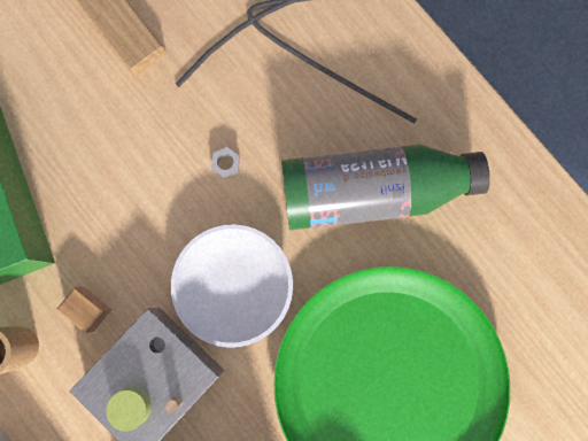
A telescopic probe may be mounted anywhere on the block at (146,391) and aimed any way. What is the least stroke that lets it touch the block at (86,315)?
Approximately 2.2 centimeters.
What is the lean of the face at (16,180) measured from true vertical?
Approximately 0°.
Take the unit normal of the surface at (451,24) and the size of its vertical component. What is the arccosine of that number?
Approximately 90°.
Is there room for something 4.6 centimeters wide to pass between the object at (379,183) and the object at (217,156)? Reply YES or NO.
NO.
